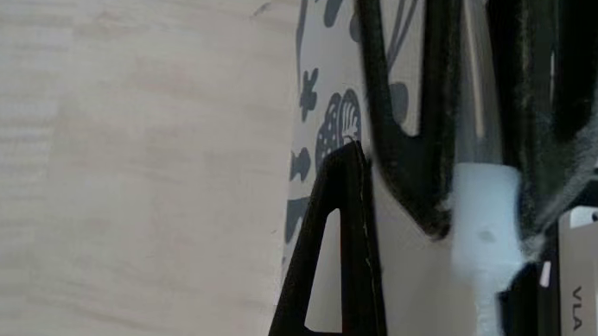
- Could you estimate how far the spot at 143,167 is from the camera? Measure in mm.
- about 260 millimeters
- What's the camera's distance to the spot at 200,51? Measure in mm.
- about 278 millimeters
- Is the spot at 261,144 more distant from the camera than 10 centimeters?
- yep
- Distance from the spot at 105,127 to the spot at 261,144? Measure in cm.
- about 7.2 centimeters
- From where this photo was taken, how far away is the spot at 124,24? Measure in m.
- about 0.277 meters
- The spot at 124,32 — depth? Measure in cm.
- about 27.6 centimeters
